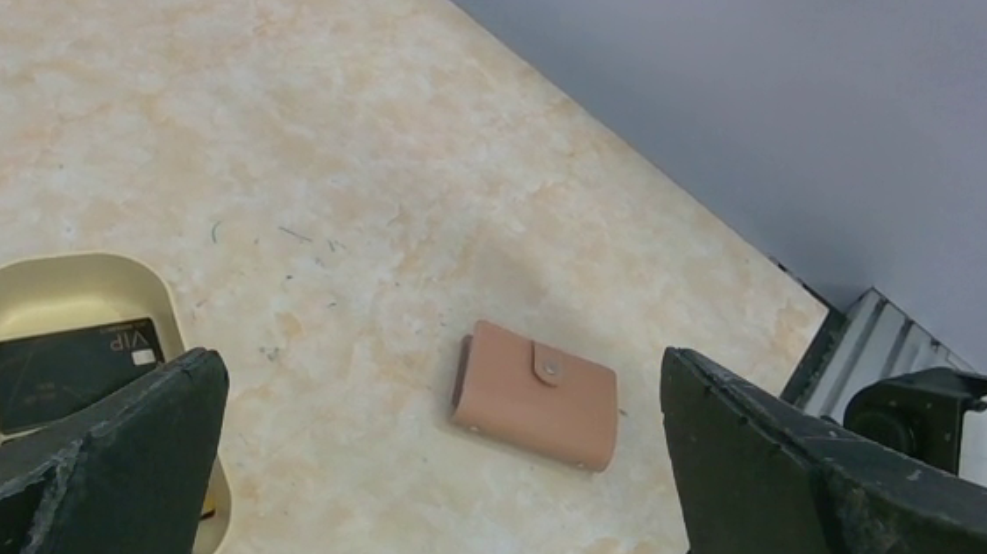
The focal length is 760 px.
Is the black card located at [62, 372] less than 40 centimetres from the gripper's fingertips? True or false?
True
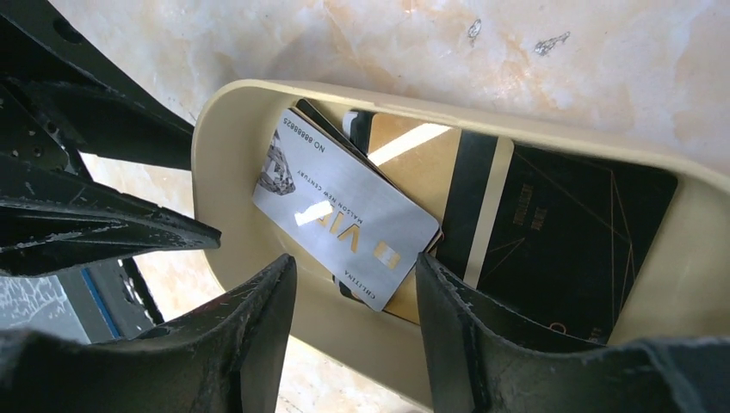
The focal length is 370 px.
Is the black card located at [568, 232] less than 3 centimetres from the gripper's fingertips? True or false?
False
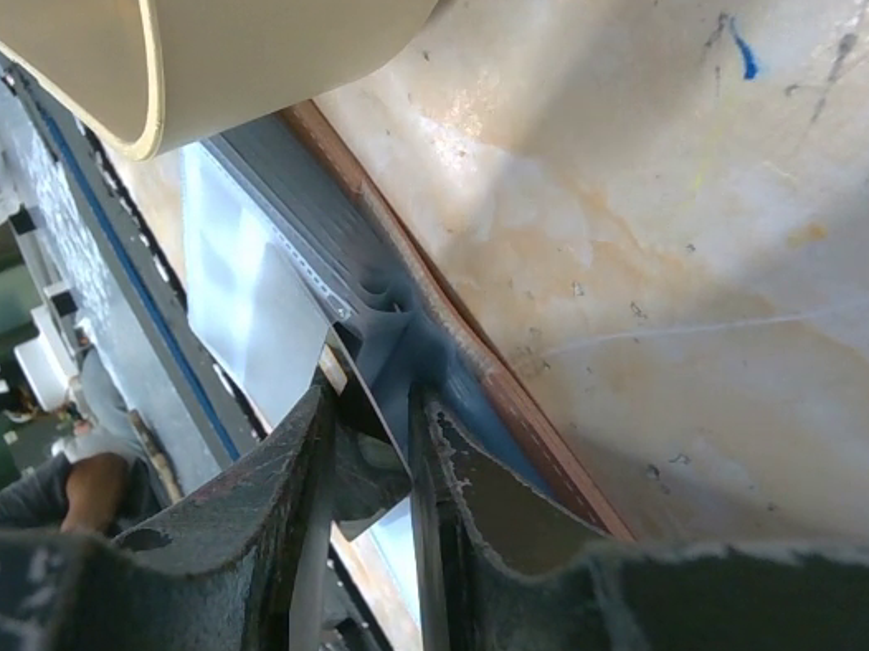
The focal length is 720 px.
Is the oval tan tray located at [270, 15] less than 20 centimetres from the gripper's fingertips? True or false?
True
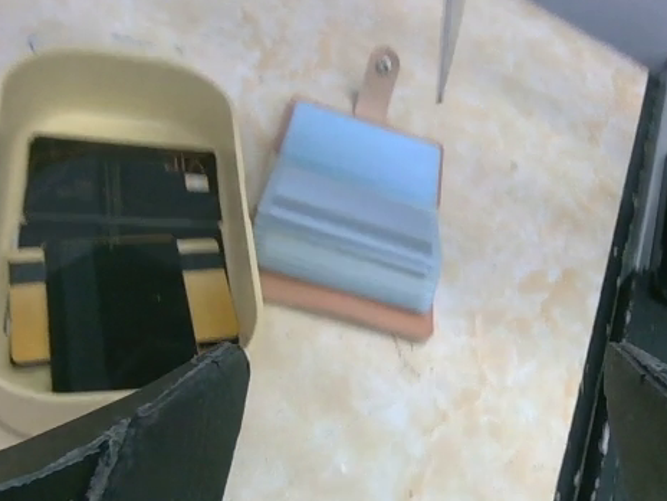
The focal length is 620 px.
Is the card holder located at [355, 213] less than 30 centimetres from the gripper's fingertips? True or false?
True
